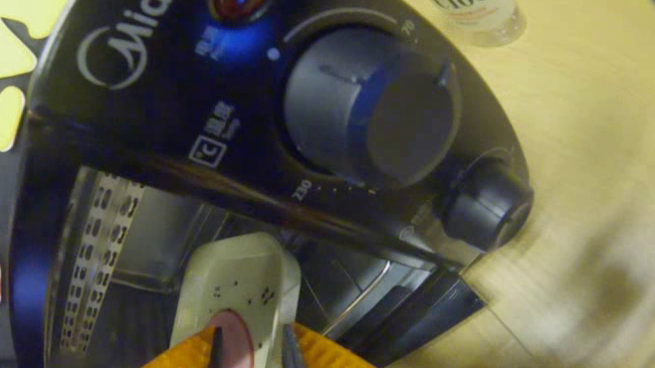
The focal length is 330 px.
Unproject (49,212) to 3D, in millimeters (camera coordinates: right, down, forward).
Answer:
(-57, 6, 47)

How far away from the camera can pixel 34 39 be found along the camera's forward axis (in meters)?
0.259

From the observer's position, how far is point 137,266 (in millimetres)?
330

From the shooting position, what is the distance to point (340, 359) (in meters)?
0.095

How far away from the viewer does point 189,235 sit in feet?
1.217

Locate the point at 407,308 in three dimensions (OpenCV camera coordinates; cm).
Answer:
(4.5, 7.1, 15.1)

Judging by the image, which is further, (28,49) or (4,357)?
(4,357)

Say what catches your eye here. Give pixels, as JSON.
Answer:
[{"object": "plate", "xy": [242, 287]}, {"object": "pink food", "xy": [233, 355]}]

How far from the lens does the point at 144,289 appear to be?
329mm

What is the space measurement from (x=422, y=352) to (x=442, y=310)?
0.151 ft

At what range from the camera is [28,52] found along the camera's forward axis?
261mm

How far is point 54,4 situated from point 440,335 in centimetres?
59.5

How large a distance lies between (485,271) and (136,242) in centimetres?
36.6

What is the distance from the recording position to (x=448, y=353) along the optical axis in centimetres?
15.2

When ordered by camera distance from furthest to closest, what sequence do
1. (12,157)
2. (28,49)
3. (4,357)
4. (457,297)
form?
1. (4,357)
2. (12,157)
3. (28,49)
4. (457,297)

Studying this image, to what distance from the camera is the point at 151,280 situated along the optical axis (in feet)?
1.110

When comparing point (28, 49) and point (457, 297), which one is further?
point (28, 49)

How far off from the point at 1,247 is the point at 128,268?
331 millimetres
